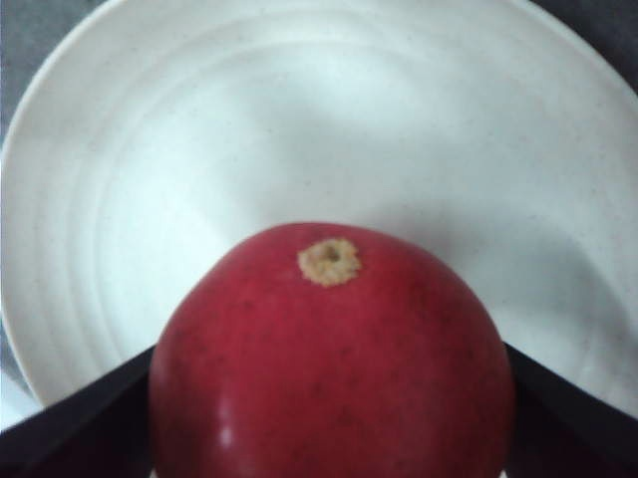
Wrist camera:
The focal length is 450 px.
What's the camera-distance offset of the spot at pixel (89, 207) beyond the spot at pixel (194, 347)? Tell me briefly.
About 0.059m.
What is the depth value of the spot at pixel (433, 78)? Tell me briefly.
Around 0.119m.
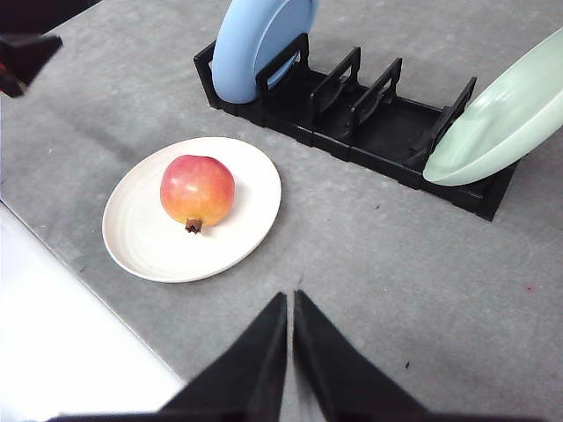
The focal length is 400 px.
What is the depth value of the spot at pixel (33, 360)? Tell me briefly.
Around 0.387m.
